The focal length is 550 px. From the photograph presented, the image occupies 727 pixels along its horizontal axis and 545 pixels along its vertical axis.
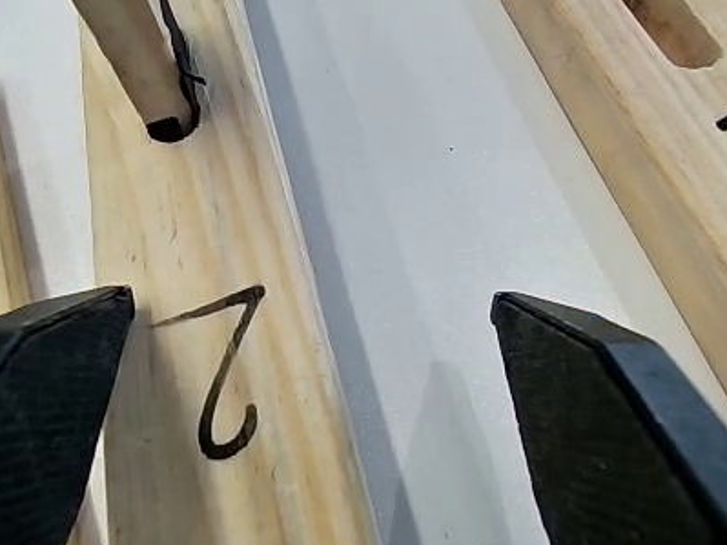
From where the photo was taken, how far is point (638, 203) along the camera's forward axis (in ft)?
0.413

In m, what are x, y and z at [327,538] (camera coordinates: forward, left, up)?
(0.085, 0.006, -0.041)

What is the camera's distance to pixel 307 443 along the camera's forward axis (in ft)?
0.297

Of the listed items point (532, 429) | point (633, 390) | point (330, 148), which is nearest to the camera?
point (633, 390)

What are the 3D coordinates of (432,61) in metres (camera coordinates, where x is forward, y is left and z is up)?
(0.150, -0.019, 0.057)

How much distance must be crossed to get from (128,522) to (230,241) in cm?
5.0

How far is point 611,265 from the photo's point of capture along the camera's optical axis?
0.419ft

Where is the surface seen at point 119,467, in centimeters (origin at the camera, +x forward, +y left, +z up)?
(9.0, 4.0, -3.2)

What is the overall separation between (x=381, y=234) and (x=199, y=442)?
0.202 feet

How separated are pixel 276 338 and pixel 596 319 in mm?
51

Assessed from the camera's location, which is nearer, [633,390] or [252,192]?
[633,390]

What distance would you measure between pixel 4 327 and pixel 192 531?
43mm

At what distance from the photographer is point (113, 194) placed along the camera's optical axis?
10.8 centimetres

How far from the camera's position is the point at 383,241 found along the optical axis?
12.8cm

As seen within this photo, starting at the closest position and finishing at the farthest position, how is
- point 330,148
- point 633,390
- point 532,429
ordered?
point 633,390 < point 532,429 < point 330,148

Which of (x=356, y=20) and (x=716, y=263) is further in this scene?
(x=356, y=20)

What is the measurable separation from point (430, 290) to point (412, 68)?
0.064m

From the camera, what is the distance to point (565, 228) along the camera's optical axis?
0.131m

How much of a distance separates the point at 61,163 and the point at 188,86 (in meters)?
0.043

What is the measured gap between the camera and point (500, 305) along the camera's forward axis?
92 mm

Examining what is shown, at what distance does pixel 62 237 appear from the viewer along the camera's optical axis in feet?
0.402

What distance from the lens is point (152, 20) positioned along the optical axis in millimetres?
92

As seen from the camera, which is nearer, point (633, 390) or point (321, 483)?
point (633, 390)
